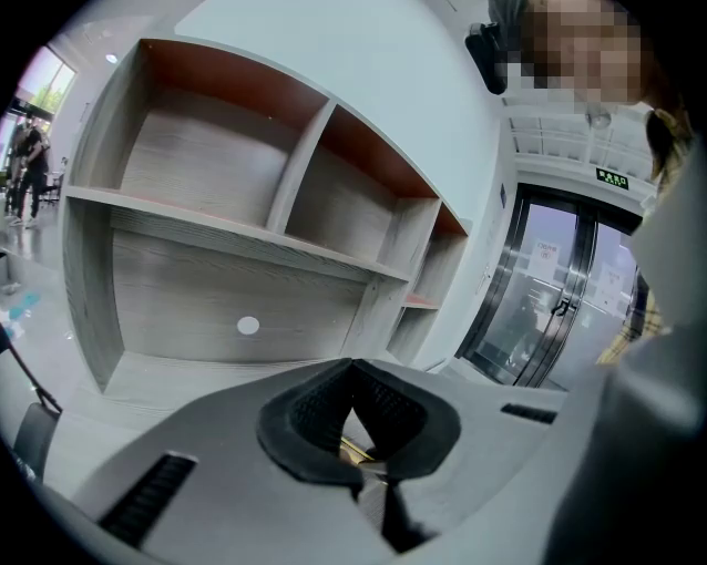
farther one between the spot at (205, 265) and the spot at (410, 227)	the spot at (410, 227)
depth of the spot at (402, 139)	14.9 in
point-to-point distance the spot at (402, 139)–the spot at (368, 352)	24.5 in
